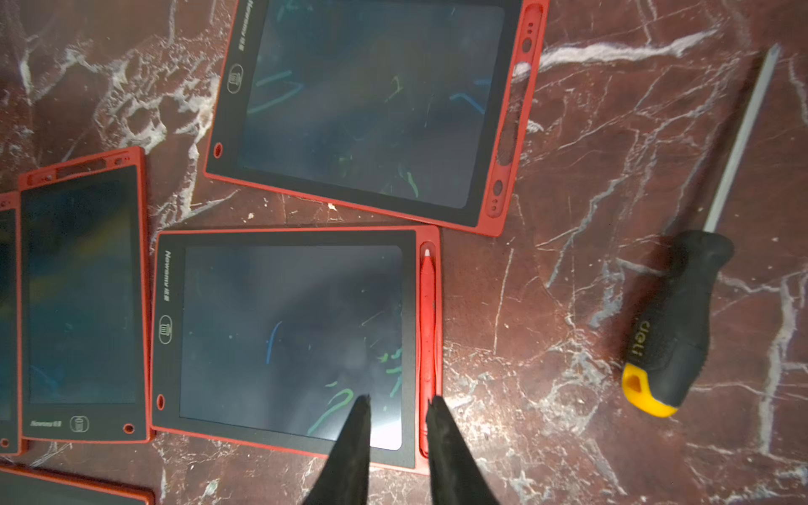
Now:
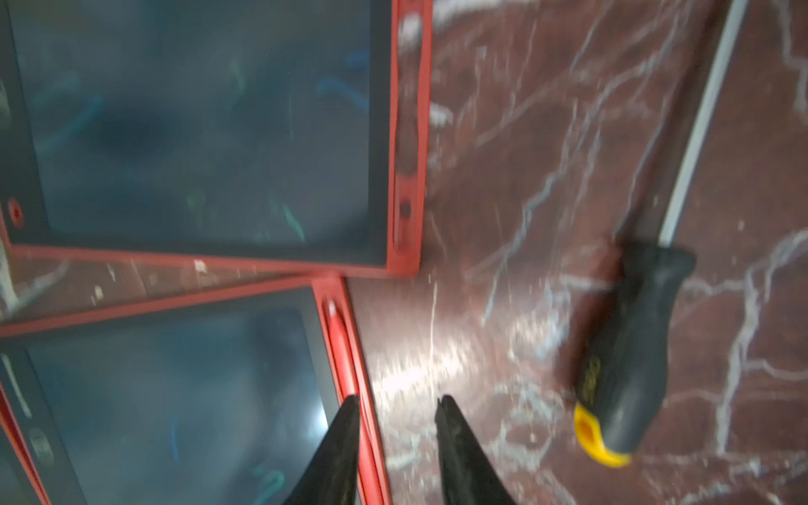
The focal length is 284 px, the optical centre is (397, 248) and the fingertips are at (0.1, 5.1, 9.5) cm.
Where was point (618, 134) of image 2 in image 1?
[670, 156]
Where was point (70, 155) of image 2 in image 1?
[269, 118]
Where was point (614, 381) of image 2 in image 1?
[662, 337]
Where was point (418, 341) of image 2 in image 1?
[490, 293]
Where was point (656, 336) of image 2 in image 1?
[701, 302]
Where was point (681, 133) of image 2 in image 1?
[721, 160]
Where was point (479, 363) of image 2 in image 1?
[540, 322]
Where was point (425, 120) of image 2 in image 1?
[523, 127]
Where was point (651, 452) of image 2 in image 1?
[693, 440]
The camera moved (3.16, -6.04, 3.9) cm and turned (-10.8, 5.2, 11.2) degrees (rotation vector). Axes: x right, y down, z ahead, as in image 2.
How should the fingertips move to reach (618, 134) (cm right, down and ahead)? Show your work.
Match in image 1: (670, 156)
Lens distortion: small
Corrected for the turn = (670, 156) rotated by (10.8, -5.2, -11.2) degrees = (620, 51)
Shift in y = 51 − 134 = -83 px
Pixels from centre = 51 − 248 = -197 px
Depth = (focal length × move down − pixels from centre × move ahead) / shift = (284 × (-6.04) − (-197) × 3.9) / (-83) = (-1715.36 − (-768.3)) / (-83) = -947.06 / (-83) = 11.4 cm
Right of the camera ≈ 8.9 cm
Down from the camera ≈ -4.3 cm
From the fingertips = (right, down, depth) − fingertips = (8.9, -4.3, 11.4) − (0.1, 5.1, 9.5) = (8.8, -9.4, 1.9) cm
Between the fingers? no
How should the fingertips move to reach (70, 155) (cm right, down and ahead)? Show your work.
Match in image 1: (269, 118)
Lens distortion: small
Corrected for the turn = (269, 118) rotated by (10.8, -5.2, -11.2) degrees = (187, 73)
Shift in x = 187 − 70 = 117 px
Pixels from centre = 187 − 397 = -210 px
Depth = (focal length × move right − pixels from centre × move ahead) / shift = (284 × 3.16 − (-210) × 3.9) / 117 = (897.44 − (-819)) / 117 = 1716.44 / 117 = 14.7 cm
Right of the camera ≈ -17.0 cm
Down from the camera ≈ -4.5 cm
From the fingertips = (right, down, depth) − fingertips = (-17.0, -4.5, 14.7) − (0.1, 5.1, 9.5) = (-17.1, -9.6, 5.2) cm
Between the fingers? no
